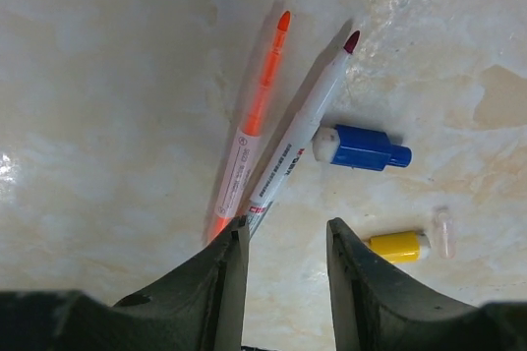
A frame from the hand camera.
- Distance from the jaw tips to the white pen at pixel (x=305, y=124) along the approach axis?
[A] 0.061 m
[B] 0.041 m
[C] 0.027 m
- [C] 0.027 m
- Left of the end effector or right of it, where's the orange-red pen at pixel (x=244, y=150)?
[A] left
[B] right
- [A] left
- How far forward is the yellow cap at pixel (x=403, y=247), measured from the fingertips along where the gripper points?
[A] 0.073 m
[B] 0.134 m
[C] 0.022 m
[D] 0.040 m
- [C] 0.022 m
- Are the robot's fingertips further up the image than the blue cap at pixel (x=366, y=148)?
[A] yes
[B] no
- [B] no
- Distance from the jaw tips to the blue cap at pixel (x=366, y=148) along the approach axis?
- 0.024 m
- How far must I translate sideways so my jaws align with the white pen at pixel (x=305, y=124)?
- 0.006 m right
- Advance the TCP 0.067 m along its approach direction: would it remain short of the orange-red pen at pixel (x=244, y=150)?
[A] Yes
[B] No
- [B] No
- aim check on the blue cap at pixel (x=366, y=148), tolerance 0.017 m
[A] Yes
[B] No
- [B] No
